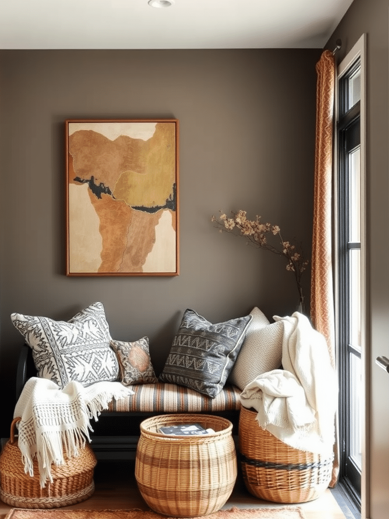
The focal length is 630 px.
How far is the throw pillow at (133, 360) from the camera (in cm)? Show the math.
Edge pixels: (111, 341), (157, 382)
Real span ≈ 37.1 cm
Span in the image = √((157 − 111)² + (382 − 341)²) = 62 px
Distance = focal length × real span ÷ span in the image = 630 × 37.1 ÷ 62 = 377.0 cm
